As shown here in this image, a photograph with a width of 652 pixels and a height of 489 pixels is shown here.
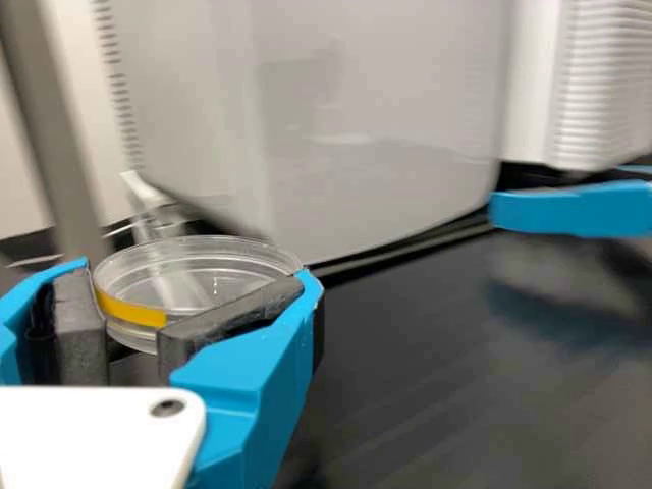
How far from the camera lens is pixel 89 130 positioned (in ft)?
2.337

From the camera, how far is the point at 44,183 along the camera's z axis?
0.922 feet

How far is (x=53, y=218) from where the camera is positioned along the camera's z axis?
0.288 meters

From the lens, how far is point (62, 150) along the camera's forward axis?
0.885ft

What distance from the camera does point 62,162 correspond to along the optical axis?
0.271 metres

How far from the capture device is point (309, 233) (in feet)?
0.954

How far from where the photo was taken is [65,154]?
0.271 meters
